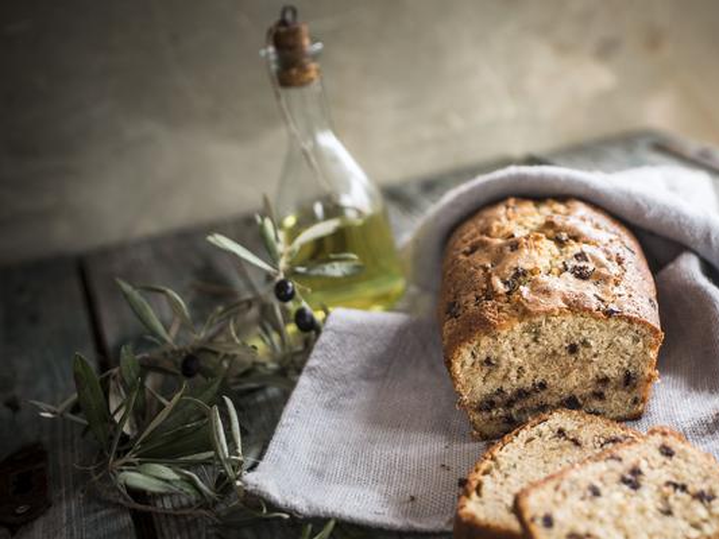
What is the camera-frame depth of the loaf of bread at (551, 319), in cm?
73.1
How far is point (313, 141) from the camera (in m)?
0.84
